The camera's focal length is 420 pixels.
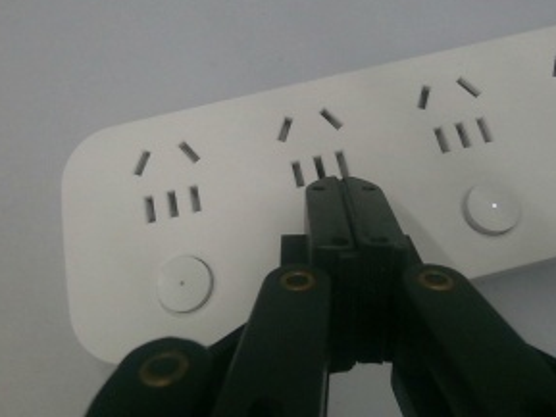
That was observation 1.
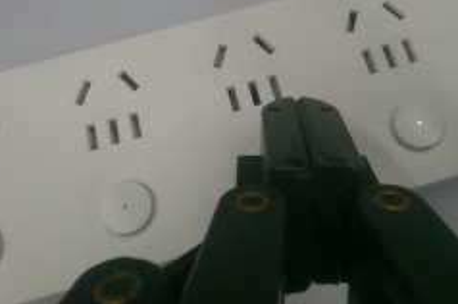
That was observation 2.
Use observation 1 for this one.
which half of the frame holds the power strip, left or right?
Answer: right
